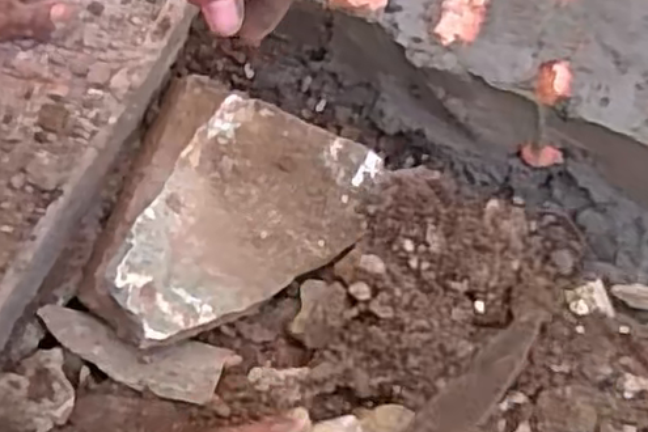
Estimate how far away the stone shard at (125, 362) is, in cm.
64.5
